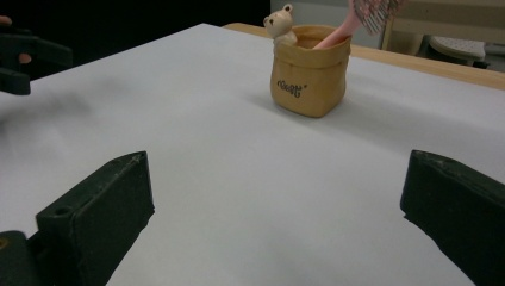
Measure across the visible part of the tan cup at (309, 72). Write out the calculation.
True size ≈ 10.2 cm
Opposite edges: (304, 114), (315, 25)
Size in the image = sqrt((315 - 304)^2 + (114 - 25)^2) = 90 px
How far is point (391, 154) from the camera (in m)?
0.230
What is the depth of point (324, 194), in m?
0.204
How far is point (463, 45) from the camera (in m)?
1.503
